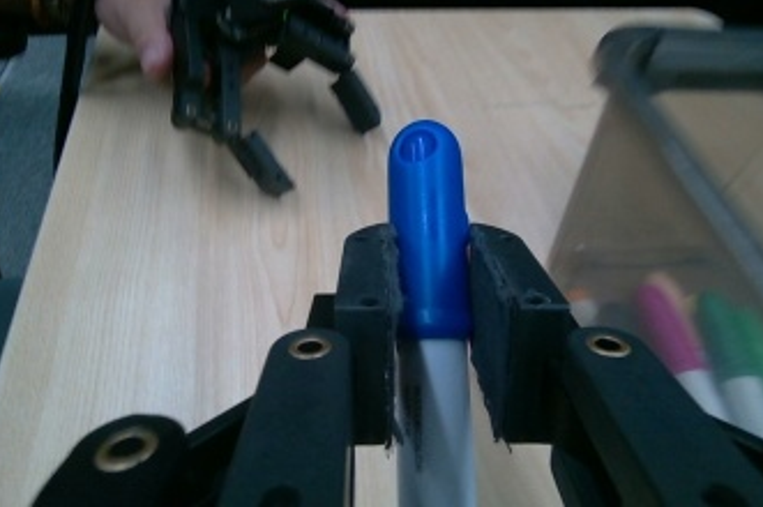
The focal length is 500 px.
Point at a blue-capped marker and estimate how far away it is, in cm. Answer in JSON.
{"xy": [427, 215], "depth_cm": 9.6}
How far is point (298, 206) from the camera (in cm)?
29.6
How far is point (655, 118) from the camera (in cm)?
16.4
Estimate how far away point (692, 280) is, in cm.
16.6
